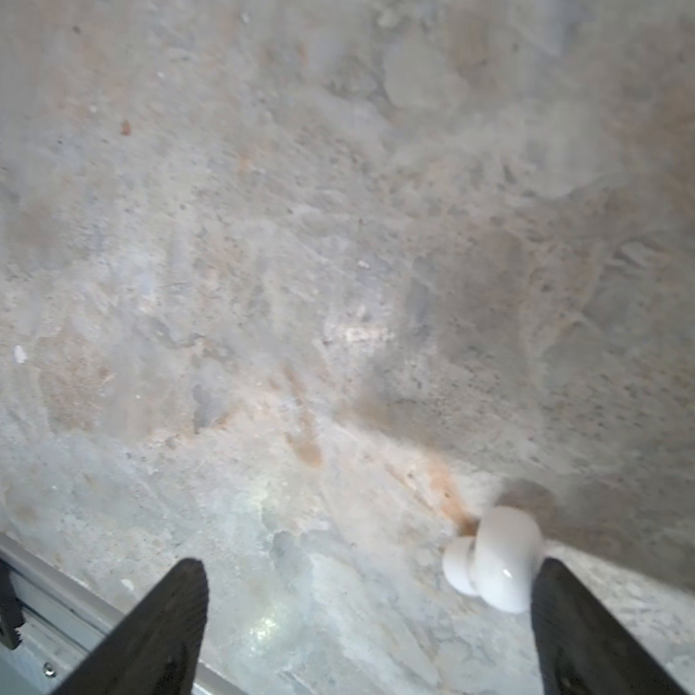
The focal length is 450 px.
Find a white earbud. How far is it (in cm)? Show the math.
Pixel: (499, 555)
Endpoints: (480, 599), (508, 506)
Size in pixels = √((508 − 480)² + (599 − 506)²) = 97 px
Real size ≈ 2.2 cm
Distance = focal length × real size ÷ size in pixels = 450 × 2.2 ÷ 97 = 10.2 cm
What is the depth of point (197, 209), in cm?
11.9
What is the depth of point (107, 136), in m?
0.12
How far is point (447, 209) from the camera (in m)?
0.09
